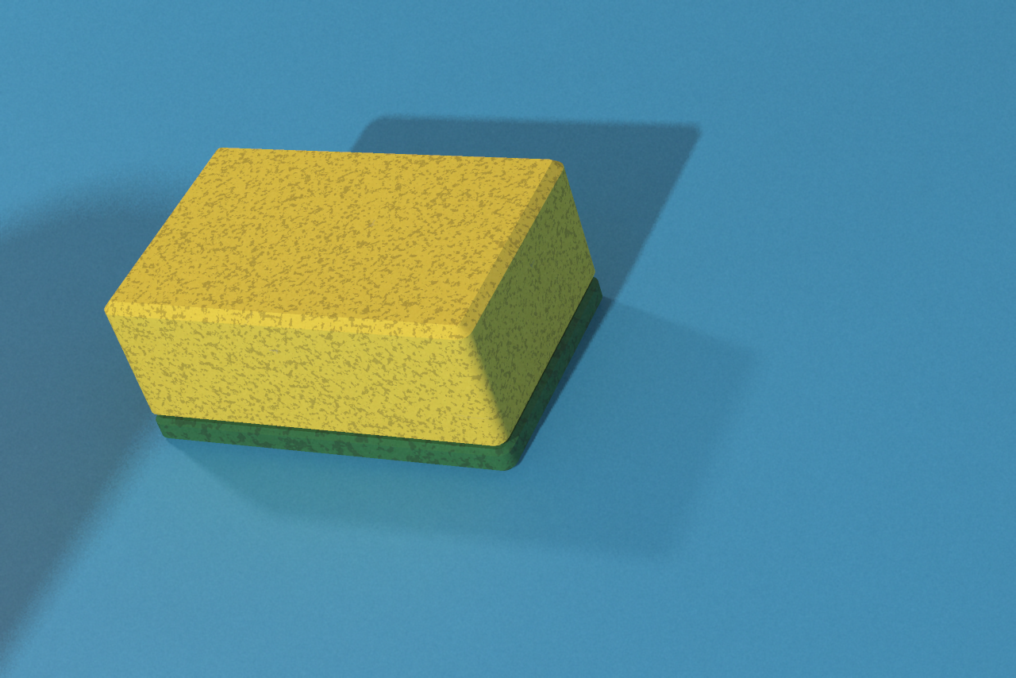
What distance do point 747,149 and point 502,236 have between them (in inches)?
3.51

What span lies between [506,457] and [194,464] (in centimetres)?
7.3

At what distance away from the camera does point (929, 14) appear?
1.890 feet

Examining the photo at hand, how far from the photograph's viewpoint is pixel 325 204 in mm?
512

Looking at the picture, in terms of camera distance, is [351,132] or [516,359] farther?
[351,132]

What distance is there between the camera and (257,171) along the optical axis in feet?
1.73

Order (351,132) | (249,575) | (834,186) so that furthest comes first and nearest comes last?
(351,132) > (834,186) > (249,575)

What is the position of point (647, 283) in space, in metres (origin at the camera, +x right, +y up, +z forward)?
(0.030, 0.012, 0.527)

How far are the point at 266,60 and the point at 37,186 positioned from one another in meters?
0.07

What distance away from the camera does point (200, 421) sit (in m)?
0.52

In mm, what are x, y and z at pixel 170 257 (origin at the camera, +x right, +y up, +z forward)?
(-70, 17, 512)

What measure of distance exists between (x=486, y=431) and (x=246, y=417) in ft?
0.19

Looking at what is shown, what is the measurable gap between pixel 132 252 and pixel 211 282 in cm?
8.9

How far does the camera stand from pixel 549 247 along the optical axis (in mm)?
500

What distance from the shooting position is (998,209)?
516 millimetres

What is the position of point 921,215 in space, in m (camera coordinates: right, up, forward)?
(0.088, 0.026, 0.521)

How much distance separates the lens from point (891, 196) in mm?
528

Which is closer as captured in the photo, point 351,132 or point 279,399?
point 279,399

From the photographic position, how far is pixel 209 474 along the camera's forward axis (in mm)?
516

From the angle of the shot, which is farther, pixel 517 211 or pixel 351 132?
pixel 351 132

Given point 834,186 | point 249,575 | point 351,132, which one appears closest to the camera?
point 249,575

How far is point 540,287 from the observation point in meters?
0.50

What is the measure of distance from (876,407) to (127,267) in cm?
19.4
